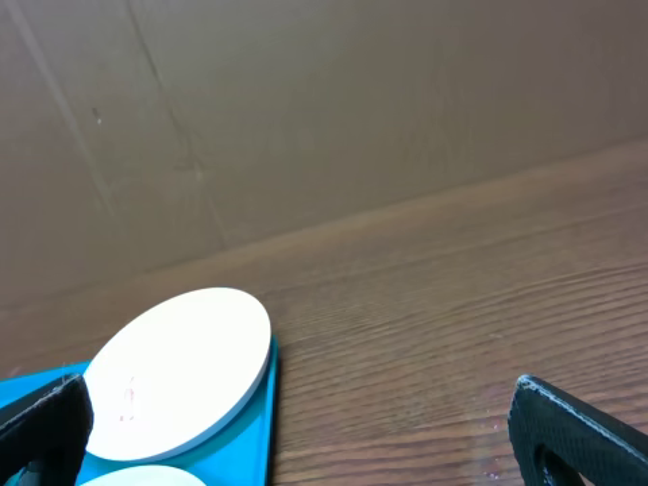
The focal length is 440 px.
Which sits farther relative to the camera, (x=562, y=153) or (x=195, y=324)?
(x=562, y=153)

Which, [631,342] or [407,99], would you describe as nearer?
[631,342]

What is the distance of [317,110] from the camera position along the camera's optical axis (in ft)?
1.88

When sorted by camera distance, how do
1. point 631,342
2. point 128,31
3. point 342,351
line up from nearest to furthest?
point 631,342
point 342,351
point 128,31

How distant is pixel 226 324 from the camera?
0.43m

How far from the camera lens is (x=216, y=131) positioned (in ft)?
1.91

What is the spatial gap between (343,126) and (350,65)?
0.248 feet

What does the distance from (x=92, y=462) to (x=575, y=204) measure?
52.9 centimetres

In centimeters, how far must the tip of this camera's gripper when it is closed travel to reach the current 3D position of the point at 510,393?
25.2

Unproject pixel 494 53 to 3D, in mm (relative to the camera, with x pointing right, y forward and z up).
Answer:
(210, 550, 235)

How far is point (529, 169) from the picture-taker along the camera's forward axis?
1.978ft

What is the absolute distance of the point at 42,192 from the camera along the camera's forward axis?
0.61 metres

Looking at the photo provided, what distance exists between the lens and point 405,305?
41.4 centimetres

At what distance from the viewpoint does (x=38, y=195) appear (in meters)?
0.61

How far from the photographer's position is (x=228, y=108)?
569 mm

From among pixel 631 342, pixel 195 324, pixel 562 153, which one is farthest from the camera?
pixel 562 153

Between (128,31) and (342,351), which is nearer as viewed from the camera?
(342,351)

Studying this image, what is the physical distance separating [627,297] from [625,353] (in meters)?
0.06

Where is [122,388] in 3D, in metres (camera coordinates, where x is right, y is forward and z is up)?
(-0.185, 0.390, -0.133)

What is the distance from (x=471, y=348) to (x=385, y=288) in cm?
12.3

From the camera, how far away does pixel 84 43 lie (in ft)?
1.74

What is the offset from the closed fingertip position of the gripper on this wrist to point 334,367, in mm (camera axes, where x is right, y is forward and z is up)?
(14, 272, -70)

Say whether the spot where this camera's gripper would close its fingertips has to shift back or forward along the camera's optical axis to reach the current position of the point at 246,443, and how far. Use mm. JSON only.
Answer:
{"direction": "forward", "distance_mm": 222}

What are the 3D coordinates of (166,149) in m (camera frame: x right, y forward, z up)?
(-0.216, 0.589, 0.129)

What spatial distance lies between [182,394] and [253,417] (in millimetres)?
77

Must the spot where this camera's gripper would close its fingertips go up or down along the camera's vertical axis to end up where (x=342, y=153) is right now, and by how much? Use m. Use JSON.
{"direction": "up", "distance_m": 0.157}
